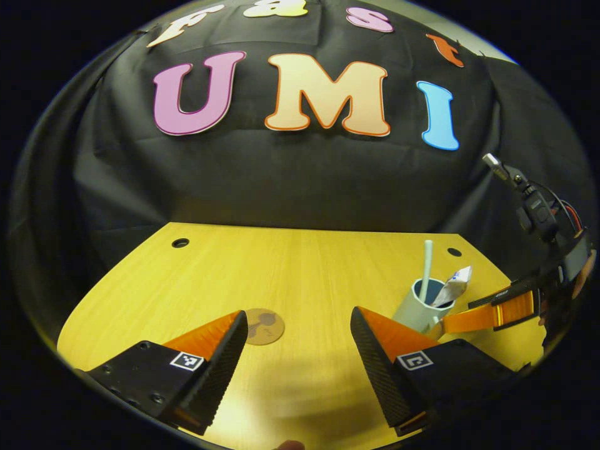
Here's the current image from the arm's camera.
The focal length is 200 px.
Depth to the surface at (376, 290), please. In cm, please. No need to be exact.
34 centimeters
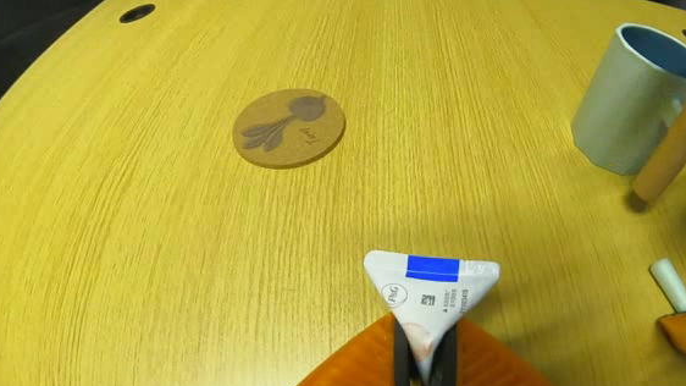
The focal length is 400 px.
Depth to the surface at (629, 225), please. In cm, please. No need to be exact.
19 centimeters
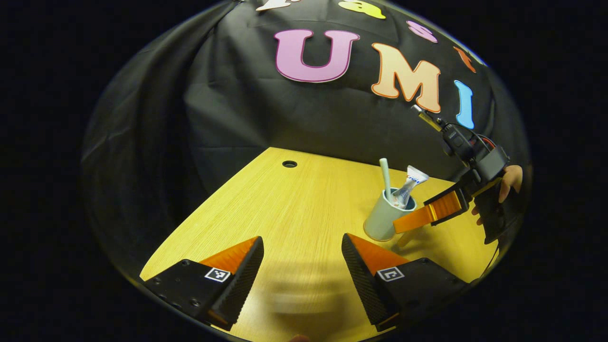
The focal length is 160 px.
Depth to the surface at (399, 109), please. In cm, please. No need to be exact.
46 centimeters
